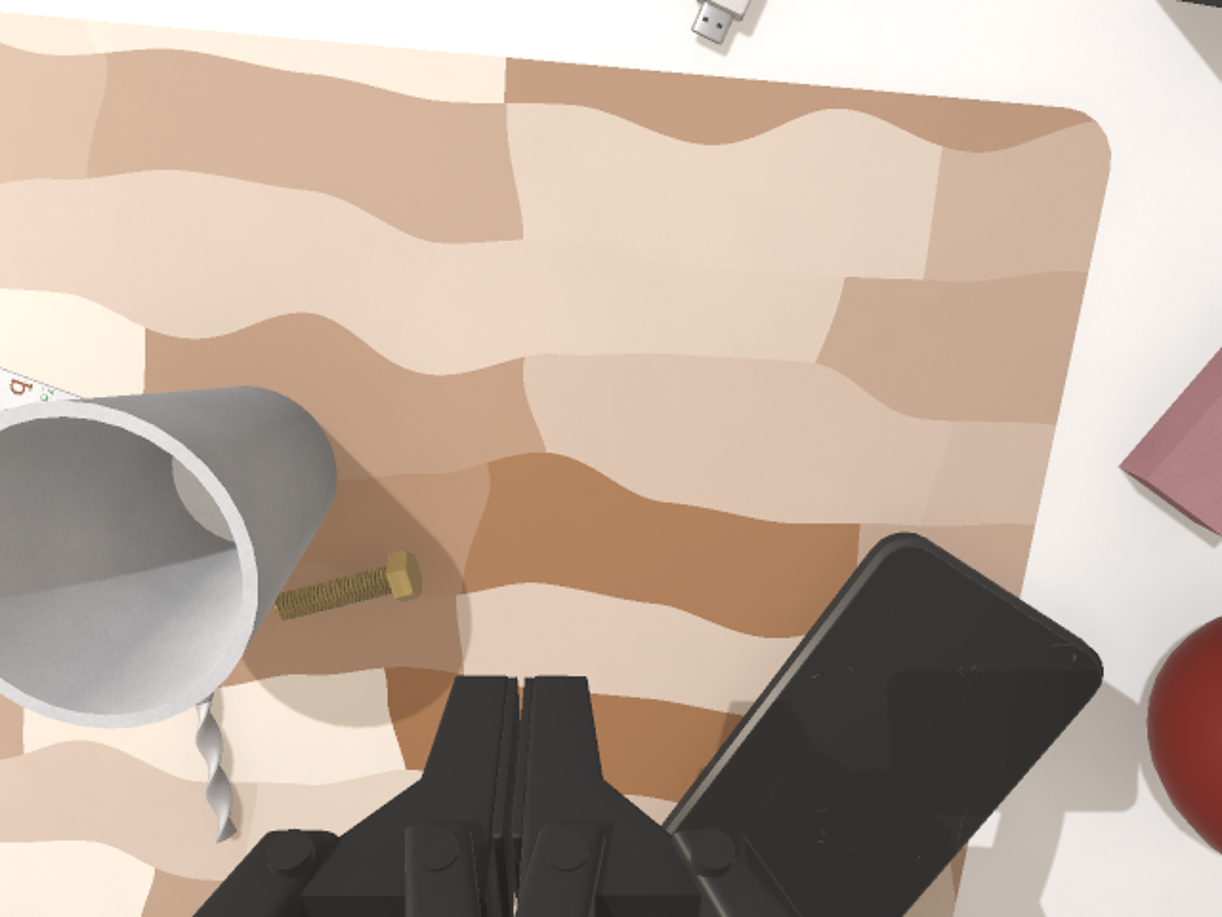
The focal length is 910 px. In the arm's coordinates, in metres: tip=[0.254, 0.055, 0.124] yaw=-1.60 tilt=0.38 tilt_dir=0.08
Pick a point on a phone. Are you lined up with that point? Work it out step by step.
Phone: at (892, 732)
Spot straight below the gripper: (581, 477)
Offset right in the image: about 0.088 m
Offset up in the image: about -0.070 m
Image right, in the arm's axes = (cos(yaw), sin(yaw)) = (cos(-1.60), sin(-1.60)) = (-0.029, -1.000)
Image up, in the arm's axes = (-sin(yaw), cos(yaw)) = (1.000, -0.029)
Move = offset right * image right + offset up * image up = 0.088 * (-0.029, -1.000) + (-0.070) * (1.000, -0.029) = (-0.073, -0.086) m
Target = tip + move = (0.254, 0.055) + (-0.073, -0.086) = (0.181, -0.031) m
Distance to move = sqrt((-0.073)^2 + (-0.086)^2) = 0.113 m
Lined up (within 0.02 m)? 0.113 >= 0.02, so no
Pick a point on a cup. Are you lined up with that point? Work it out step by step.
Cup: at (147, 543)
Spot straight below the gripper: (581, 477)
Offset right in the image: about -0.109 m
Offset up in the image: about -0.012 m
Image right, in the arm's axes = (cos(yaw), sin(yaw)) = (cos(-1.60), sin(-1.60)) = (-0.029, -1.000)
Image up, in the arm's axes = (-sin(yaw), cos(yaw)) = (1.000, -0.029)
Move = offset right * image right + offset up * image up = -0.109 * (-0.029, -1.000) + (-0.012) * (1.000, -0.029) = (-0.009, 0.109) m
Target = tip + move = (0.254, 0.055) + (-0.009, 0.109) = (0.245, 0.164) m
Distance to move = sqrt((-0.009)^2 + 0.109^2) = 0.109 m
Lined up (within 0.02 m)? 0.109 >= 0.02, so no
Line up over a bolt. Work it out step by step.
Bolt: at (356, 589)
Spot straight below the gripper: (581, 477)
Offset right in the image: about -0.061 m
Offset up in the image: about -0.030 m
Image right, in the arm's axes = (cos(yaw), sin(yaw)) = (cos(-1.60), sin(-1.60)) = (-0.029, -1.000)
Image up, in the arm's axes = (-sin(yaw), cos(yaw)) = (1.000, -0.029)
Move = offset right * image right + offset up * image up = -0.061 * (-0.029, -1.000) + (-0.030) * (1.000, -0.029) = (-0.028, 0.062) m
Target = tip + move = (0.254, 0.055) + (-0.028, 0.062) = (0.226, 0.117) m
Distance to move = sqrt((-0.028)^2 + 0.062^2) = 0.068 m
Lined up before moving (within 0.02 m)? 0.068 >= 0.02, so no
